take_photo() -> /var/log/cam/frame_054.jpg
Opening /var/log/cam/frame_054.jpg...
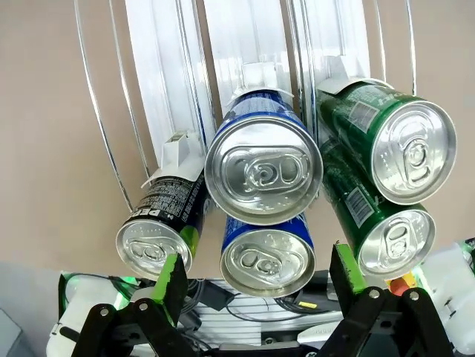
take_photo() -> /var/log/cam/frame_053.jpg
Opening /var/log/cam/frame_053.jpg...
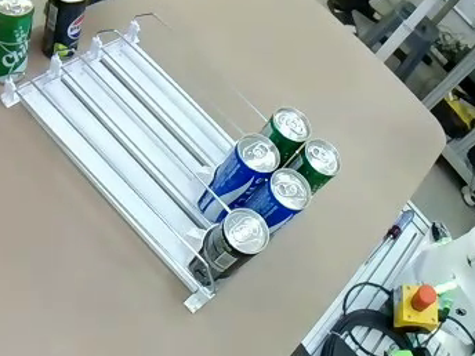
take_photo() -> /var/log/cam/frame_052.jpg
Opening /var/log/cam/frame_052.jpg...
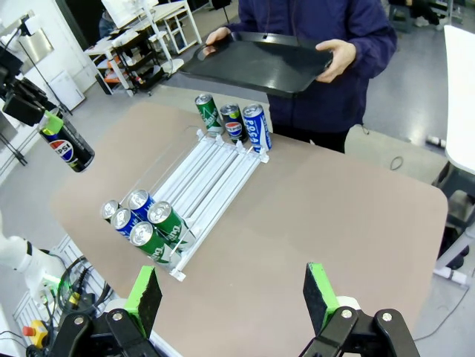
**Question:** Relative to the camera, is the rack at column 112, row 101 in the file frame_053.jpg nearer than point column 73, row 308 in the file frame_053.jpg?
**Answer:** no

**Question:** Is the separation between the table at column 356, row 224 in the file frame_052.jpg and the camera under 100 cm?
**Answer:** yes

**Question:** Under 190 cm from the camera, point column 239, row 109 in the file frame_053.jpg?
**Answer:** yes

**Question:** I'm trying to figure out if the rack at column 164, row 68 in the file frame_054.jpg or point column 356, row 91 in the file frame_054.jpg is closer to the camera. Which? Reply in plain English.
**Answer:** Point column 356, row 91 in the file frame_054.jpg is closer.

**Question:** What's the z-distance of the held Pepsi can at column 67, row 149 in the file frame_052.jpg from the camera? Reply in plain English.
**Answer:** Roughly 35.5 cm from the viewpoint.

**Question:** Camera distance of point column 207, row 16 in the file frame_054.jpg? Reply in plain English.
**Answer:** 20.1 cm from the camera.

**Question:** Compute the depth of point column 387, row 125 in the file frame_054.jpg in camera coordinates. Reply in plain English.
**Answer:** Its depth is about 10.2 cm.

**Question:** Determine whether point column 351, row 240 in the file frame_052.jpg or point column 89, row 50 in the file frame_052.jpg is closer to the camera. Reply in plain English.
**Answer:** Pretty sure it's point column 351, row 240 in the file frame_052.jpg.

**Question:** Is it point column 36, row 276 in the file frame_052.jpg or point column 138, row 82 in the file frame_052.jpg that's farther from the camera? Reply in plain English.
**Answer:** Point column 138, row 82 in the file frame_052.jpg lies farther out.

